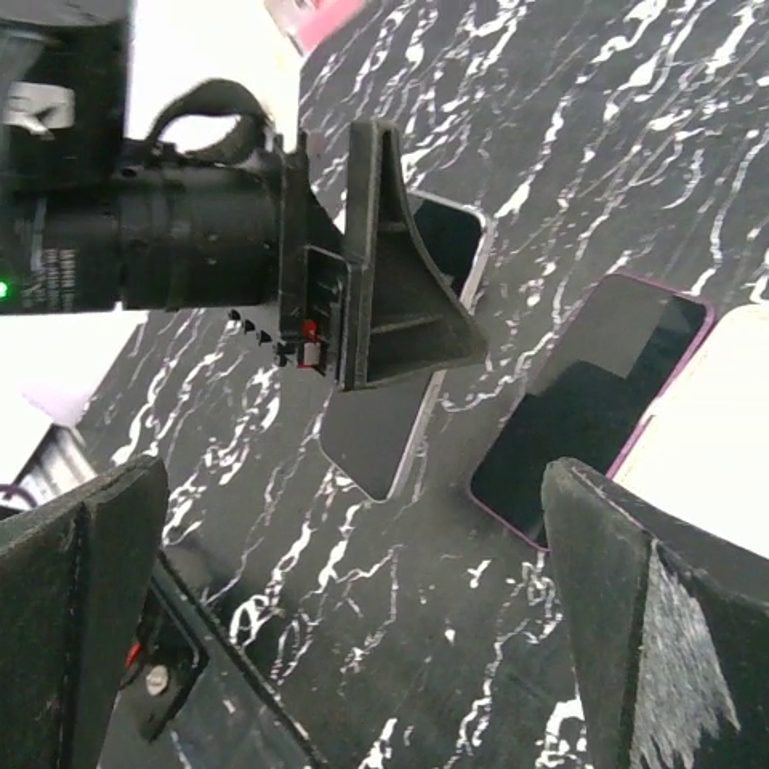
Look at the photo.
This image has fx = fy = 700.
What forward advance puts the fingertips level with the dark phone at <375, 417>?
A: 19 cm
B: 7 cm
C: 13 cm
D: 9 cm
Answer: A
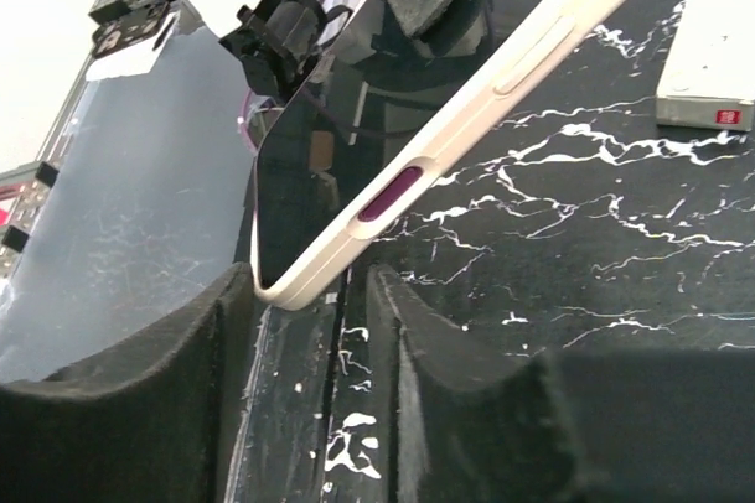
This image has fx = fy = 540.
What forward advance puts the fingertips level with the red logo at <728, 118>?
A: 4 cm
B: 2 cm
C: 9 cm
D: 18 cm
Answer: D
